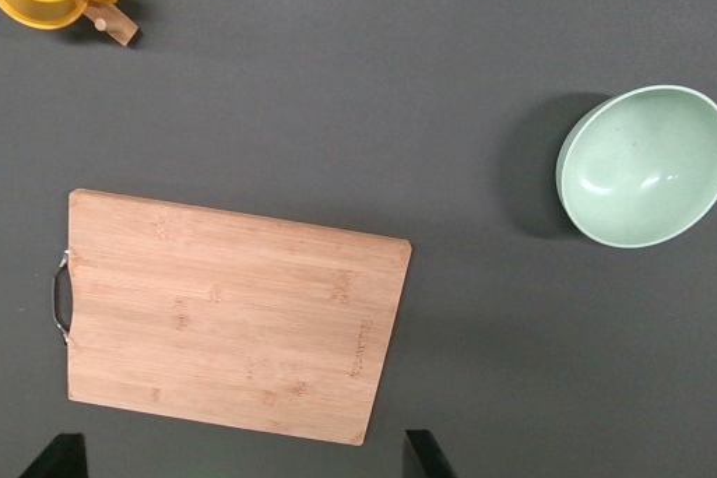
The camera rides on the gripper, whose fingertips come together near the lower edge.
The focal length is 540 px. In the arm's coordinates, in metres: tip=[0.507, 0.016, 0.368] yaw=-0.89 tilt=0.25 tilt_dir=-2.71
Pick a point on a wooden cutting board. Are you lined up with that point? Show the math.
Wooden cutting board: at (215, 317)
Where the gripper would land: (293, 201)
Error right in the image ≈ -0.079 m
Error up in the image ≈ -0.117 m
Image right, in the arm's axes = (cos(yaw), sin(yaw)) = (cos(-0.89), sin(-0.89)) = (0.629, -0.777)
Image up, in the arm's axes = (-sin(yaw), cos(yaw)) = (0.777, 0.629)
Move = error right * image right + error up * image up = -0.079 * (0.629, -0.777) + (-0.117) * (0.777, 0.629) = (-0.141, -0.012) m
New position = tip + move = (0.507, 0.016) + (-0.141, -0.012) = (0.366, 0.004) m
Length of the move = sqrt((-0.141)^2 + (-0.012)^2) = 0.142 m
Lined up (within 0.02 m)? 0.142 >= 0.02, so no
